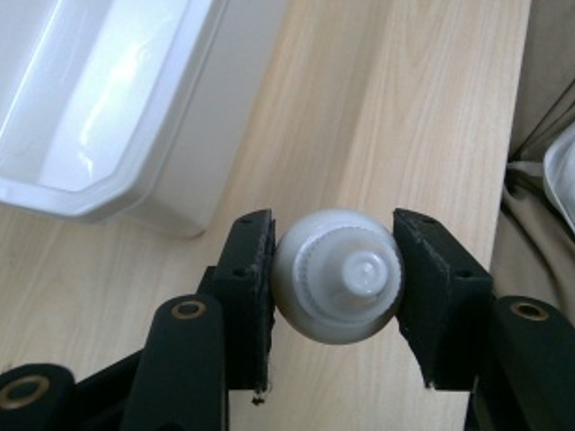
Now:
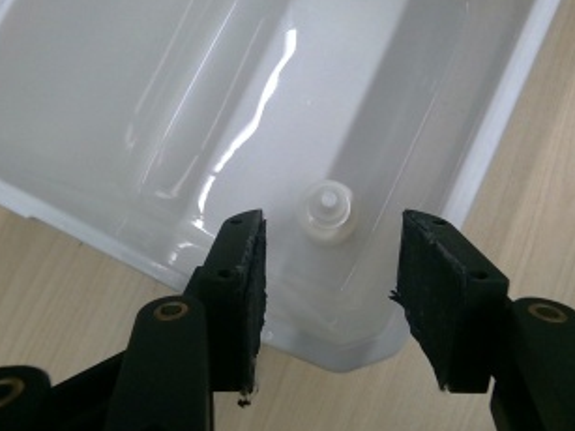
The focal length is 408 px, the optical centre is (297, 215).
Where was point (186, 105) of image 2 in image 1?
[33, 78]
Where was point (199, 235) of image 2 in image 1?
hidden
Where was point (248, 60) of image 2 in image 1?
[90, 29]
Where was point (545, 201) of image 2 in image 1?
[380, 120]
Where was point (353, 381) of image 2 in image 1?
hidden
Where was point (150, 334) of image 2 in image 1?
on the gripper
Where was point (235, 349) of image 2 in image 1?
on the gripper
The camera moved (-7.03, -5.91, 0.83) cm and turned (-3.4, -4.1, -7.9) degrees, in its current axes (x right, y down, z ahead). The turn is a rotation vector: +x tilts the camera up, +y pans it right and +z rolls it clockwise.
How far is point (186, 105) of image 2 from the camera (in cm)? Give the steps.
In image 1: (33, 78)
Lens distortion: small
Corrected for the turn = (33, 78) rotated by (3.4, 4.1, 7.9) degrees = (89, 24)
Shift in x = 89 - 186 = -97 px
Pixels from centre = 89 - 297 = -208 px
Depth = (focal length * move right - pixels from centre * move ahead) / shift = (408 * (-7.03) - (-208) * 0.83) / (-97) = (-2868.24 - (-172.64)) / (-97) = -2695.6 / (-97) = 27.8 cm
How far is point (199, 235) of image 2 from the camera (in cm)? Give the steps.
In image 1: hidden, so can't triangulate
Depth by eye ~ 26.0 cm
